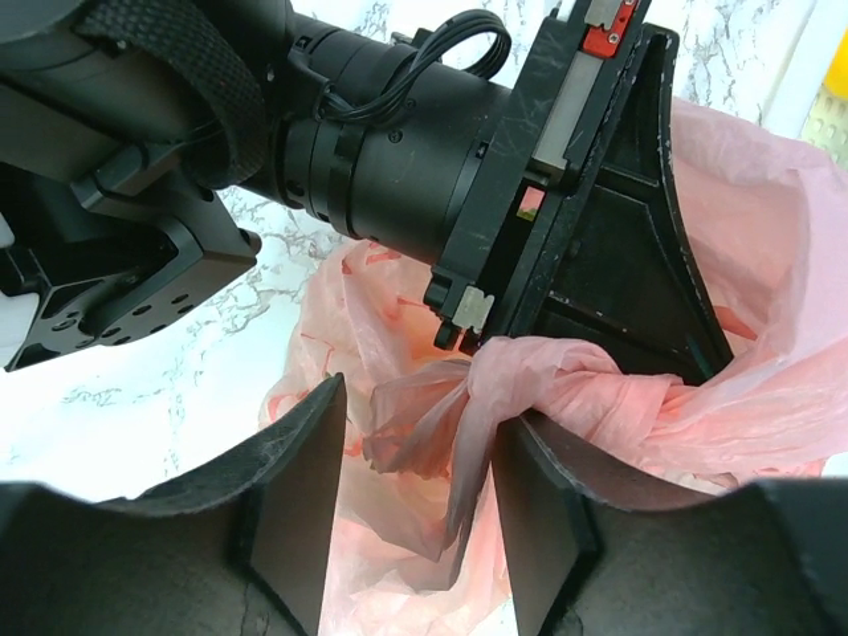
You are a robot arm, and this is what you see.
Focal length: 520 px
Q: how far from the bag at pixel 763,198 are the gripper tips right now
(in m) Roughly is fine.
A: around 0.11 m
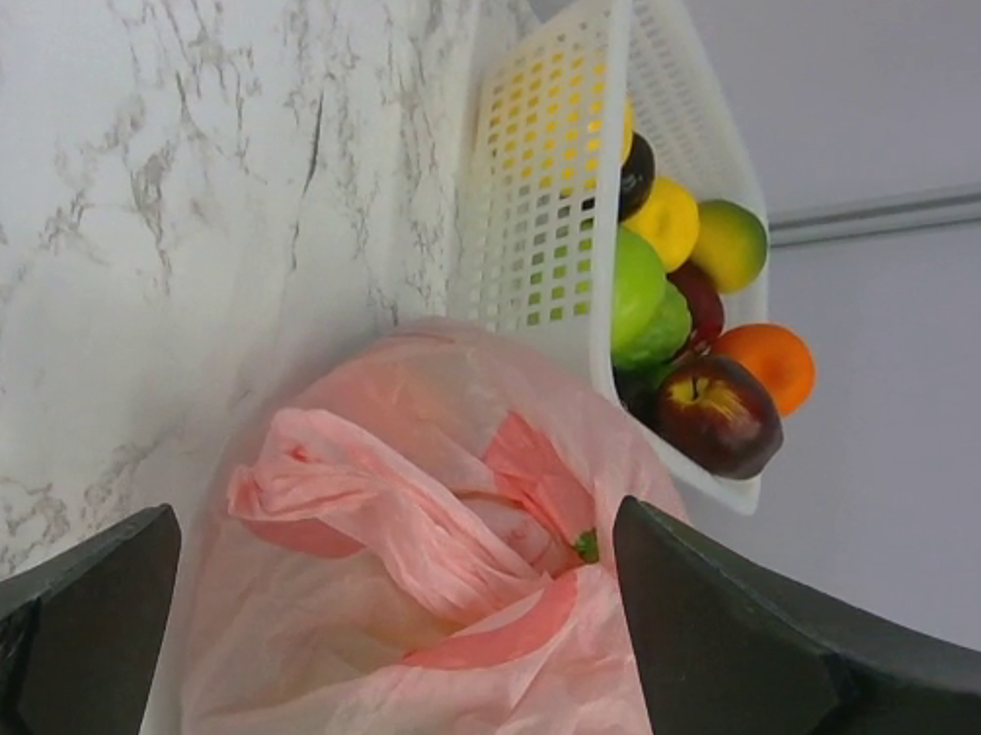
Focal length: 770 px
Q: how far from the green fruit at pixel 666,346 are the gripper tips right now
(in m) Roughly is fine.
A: around 0.42 m
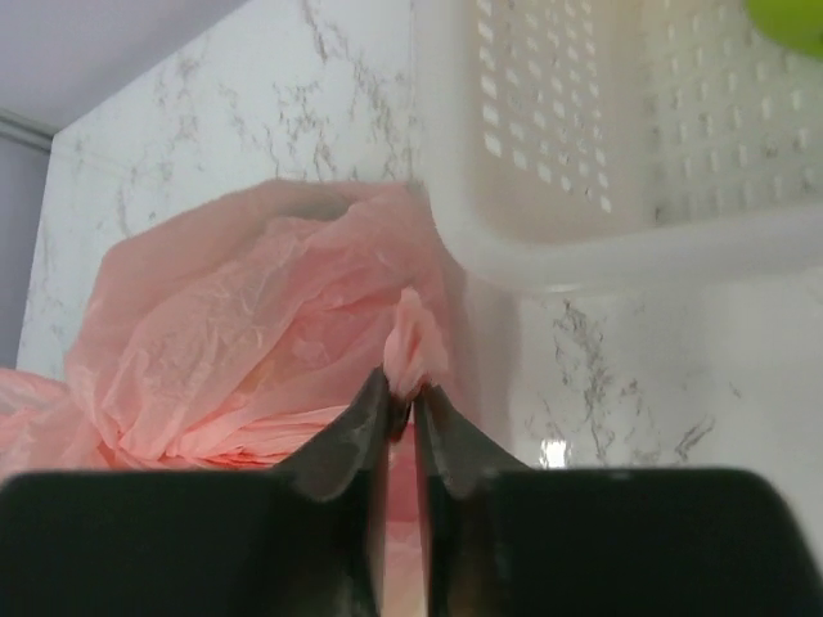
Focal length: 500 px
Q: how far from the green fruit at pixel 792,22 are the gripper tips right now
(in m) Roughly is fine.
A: around 0.16 m
